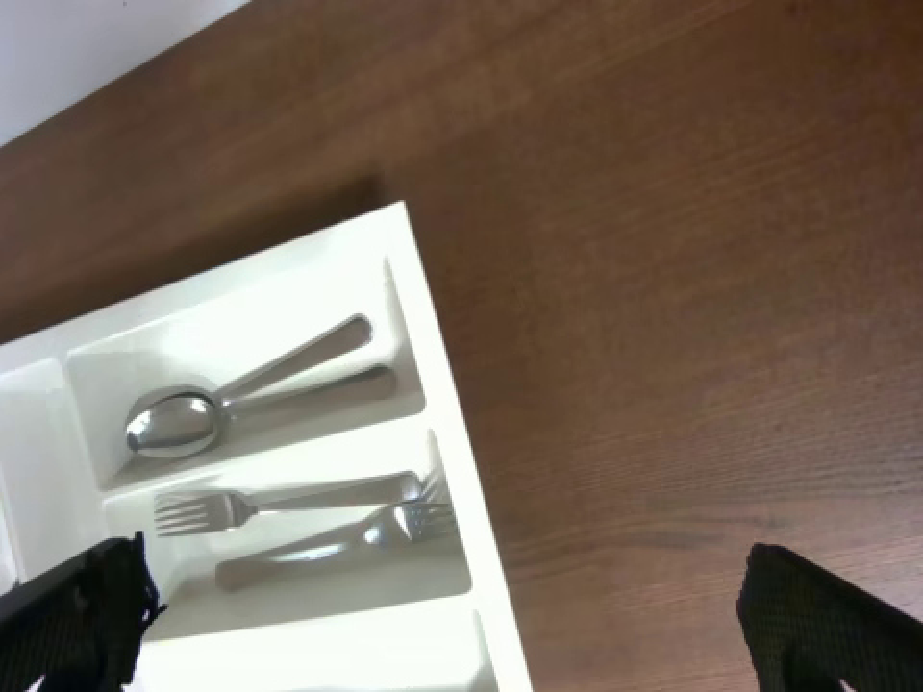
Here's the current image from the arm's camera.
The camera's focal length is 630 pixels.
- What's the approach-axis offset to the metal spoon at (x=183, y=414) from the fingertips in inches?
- It's 11.6in.
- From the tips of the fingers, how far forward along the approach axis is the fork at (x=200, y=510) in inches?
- Roughly 10.7in.
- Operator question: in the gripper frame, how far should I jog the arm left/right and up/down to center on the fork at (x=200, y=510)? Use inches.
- It's 6.6in to the left and 8.4in down in the gripper's frame.
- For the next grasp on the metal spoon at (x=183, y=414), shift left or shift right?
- That's left.
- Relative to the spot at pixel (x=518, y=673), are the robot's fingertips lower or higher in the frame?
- The robot's fingertips are higher in the frame.
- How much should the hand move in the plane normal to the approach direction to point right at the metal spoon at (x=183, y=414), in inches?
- Shift 7.0in to the left and 5.9in down.
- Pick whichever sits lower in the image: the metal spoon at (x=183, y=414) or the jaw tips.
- In the image, the jaw tips appear lower than the metal spoon at (x=183, y=414).
